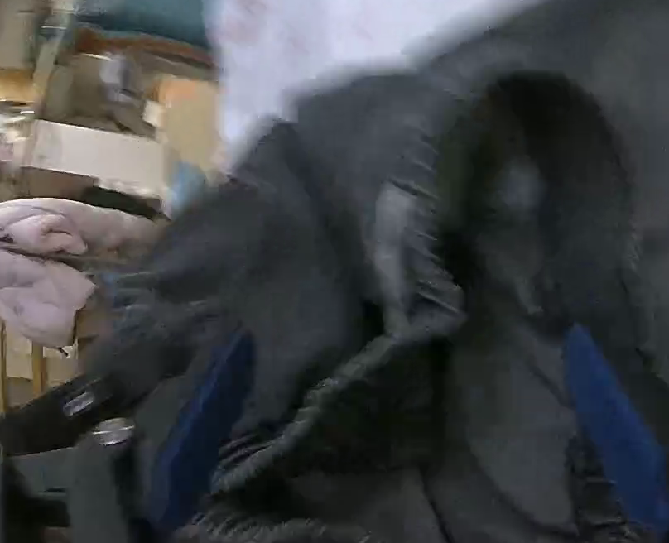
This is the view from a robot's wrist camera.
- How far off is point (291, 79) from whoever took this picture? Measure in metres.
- 0.41m
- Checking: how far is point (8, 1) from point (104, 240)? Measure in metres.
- 2.34m
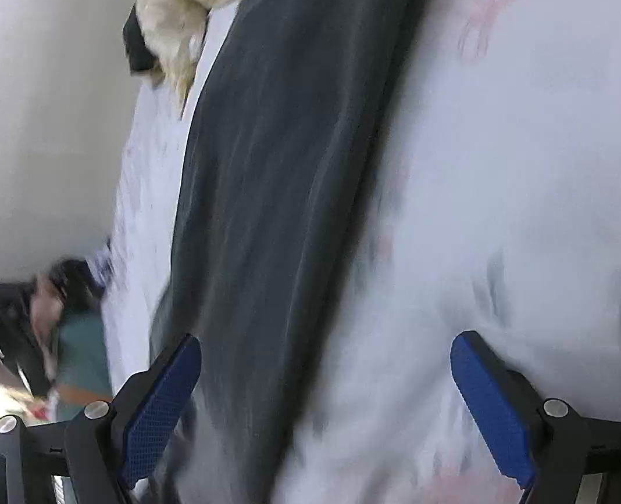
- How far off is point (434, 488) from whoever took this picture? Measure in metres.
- 0.10m
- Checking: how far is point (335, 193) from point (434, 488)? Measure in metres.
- 0.12m
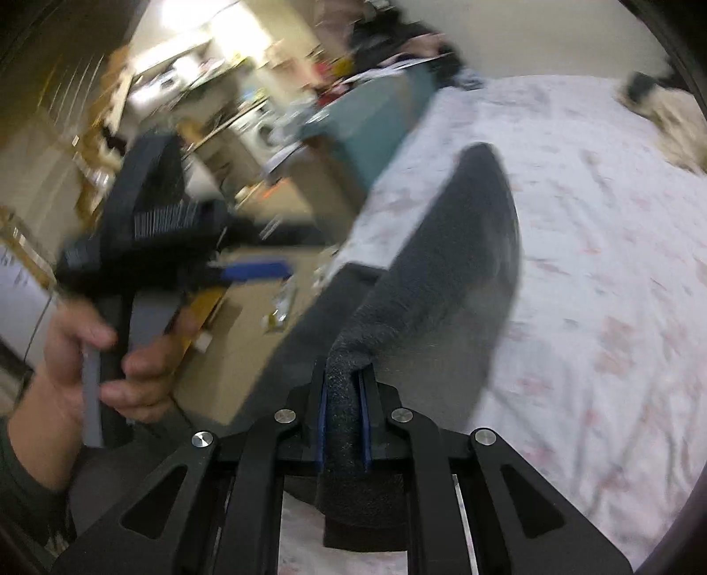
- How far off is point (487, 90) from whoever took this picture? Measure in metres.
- 0.74m
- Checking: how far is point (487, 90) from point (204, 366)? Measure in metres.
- 1.81m
